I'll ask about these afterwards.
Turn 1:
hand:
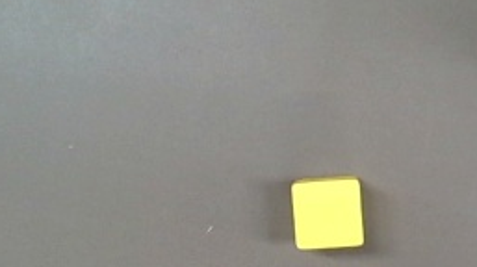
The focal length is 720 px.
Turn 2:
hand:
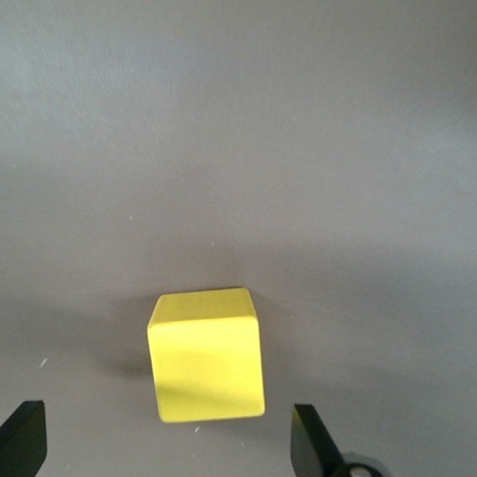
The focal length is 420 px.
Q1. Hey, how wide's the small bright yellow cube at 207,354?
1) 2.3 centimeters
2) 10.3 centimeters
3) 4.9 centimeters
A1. 3

